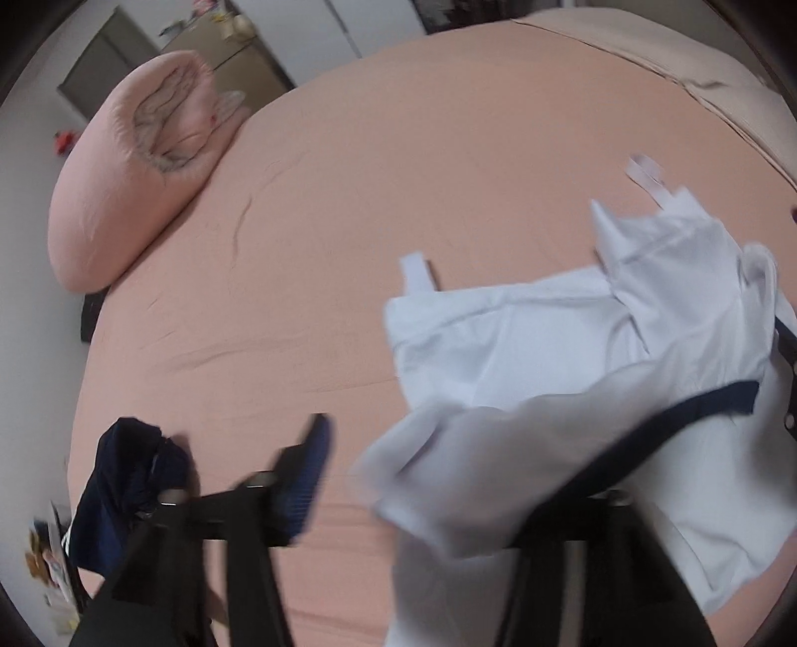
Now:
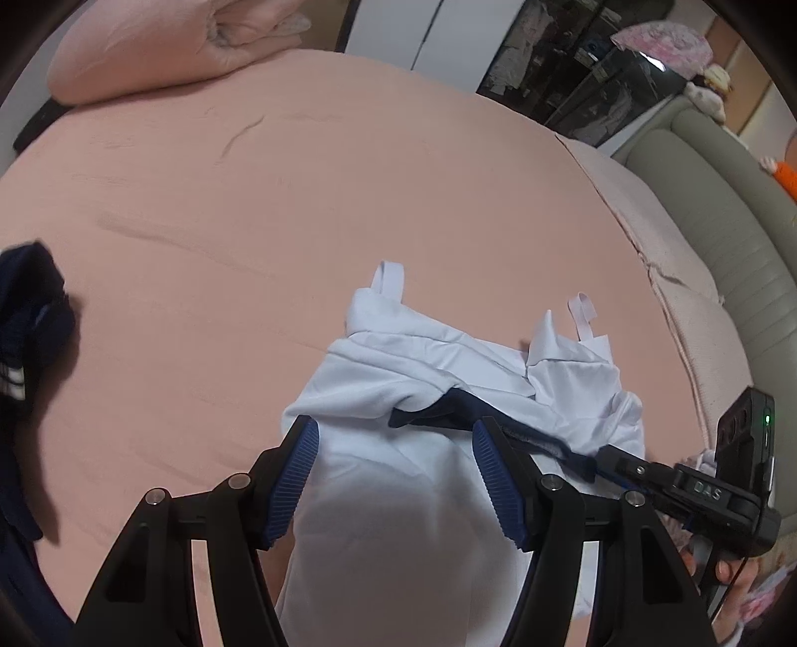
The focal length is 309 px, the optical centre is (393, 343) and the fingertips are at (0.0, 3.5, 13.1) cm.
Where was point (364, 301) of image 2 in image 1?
[394, 313]
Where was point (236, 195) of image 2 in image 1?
[258, 281]
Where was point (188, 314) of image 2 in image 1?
[261, 407]
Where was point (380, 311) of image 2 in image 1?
[413, 314]
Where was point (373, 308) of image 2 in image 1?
[405, 315]
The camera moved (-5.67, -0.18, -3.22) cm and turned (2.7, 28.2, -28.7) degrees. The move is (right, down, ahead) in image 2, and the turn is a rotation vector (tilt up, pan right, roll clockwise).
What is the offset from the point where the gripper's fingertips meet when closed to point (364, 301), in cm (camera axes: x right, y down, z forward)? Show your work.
Same point in image 1: (394, 313)
Lens distortion: small
Without the rotation = (394, 313) rotated by (-2.7, -28.2, 28.7) degrees = (250, 289)
Parallax in x = 250 - 364 = -114 px
Pixels from centre = 250 - 393 = -143 px
Depth = (focal length × move right - pixels from centre × move ahead) / parallax = (309 × (-5.67) - (-143) × (-3.22)) / (-114) = (-1752.03 - 460.46) / (-114) = -2212.49 / (-114) = 19.4 cm
Right of the camera = (x - centre x) × depth / focal length = (364 - 393) × 19.4 / 309 = -1.8 cm
Down from the camera = (y - centre y) × depth / focal length = (301 - 343) × 19.4 / 309 = -2.6 cm
From the fingertips = (right, down, depth) - fingertips = (-1.8, -2.6, 19.4) - (0.0, 3.5, 13.1) = (-1.8, -6.1, 6.3) cm
If I closed now, would that point be between the fingertips? no
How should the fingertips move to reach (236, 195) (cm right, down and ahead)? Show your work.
Same point in image 1: (258, 281)
Lens distortion: too large to triangulate
Depth by eye ≈ 21.9 cm
Right of the camera ≈ -13.5 cm
Down from the camera ≈ -12.7 cm
From the fingertips = (right, down, depth) - fingertips = (-13.5, -12.7, 21.9) - (0.0, 3.5, 13.1) = (-13.5, -16.2, 8.8) cm
If I closed now, would that point be between the fingertips? no
